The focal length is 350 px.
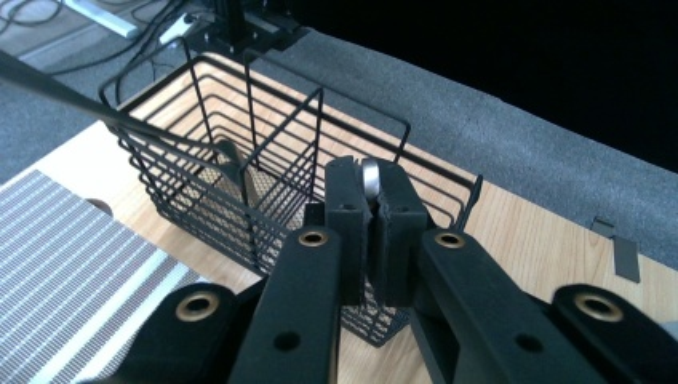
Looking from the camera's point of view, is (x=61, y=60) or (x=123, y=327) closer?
(x=123, y=327)

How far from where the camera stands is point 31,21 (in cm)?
140.3

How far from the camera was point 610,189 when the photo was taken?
1.212 m

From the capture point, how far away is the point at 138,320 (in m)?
0.254

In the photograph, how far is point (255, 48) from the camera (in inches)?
55.19

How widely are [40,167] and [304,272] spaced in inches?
14.62

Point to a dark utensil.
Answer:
(234, 170)

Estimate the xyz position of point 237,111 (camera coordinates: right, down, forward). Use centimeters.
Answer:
(-11.2, -8.9, 38.1)

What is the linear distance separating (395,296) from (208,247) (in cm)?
23.7

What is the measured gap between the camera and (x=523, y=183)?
1.188m

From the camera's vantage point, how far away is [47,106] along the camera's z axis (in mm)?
1176

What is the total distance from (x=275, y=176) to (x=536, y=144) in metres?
1.266

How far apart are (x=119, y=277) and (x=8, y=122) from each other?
1278 mm

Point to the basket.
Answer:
(171, 170)

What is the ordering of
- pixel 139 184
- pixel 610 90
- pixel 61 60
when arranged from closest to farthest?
pixel 139 184 < pixel 610 90 < pixel 61 60

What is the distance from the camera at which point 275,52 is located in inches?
56.43

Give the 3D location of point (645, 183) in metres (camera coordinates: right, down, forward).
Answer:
(1.105, -0.033, 1.243)

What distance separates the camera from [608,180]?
123.6 cm

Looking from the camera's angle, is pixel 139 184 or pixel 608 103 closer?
pixel 139 184
